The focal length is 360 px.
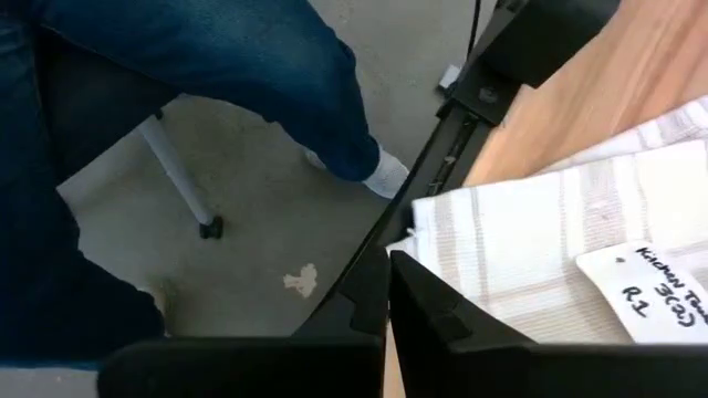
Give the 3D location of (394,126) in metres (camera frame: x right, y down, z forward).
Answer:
(0.110, -0.206, 0.989)

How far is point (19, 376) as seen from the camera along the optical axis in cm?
83.3

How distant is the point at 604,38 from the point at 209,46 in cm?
37.8

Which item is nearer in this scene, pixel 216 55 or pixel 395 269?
pixel 395 269

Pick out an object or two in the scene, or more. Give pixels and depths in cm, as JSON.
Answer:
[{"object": "written label", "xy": [653, 281], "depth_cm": 14.4}]

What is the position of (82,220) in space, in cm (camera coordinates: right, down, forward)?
(-70.5, 5.0, 91.6)

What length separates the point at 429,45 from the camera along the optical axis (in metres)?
1.03

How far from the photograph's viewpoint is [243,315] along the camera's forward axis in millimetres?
909

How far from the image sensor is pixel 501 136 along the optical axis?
0.16 meters

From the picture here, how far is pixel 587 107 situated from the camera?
16.8cm

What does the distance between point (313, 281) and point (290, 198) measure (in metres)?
0.23

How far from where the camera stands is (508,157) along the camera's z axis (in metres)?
0.16

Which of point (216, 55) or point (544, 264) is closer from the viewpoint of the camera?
point (544, 264)

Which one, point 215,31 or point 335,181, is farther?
point 335,181

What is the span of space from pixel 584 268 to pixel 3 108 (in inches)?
20.61

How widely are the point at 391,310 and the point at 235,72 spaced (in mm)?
405

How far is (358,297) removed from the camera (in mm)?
72

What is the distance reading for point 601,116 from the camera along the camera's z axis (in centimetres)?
16.8
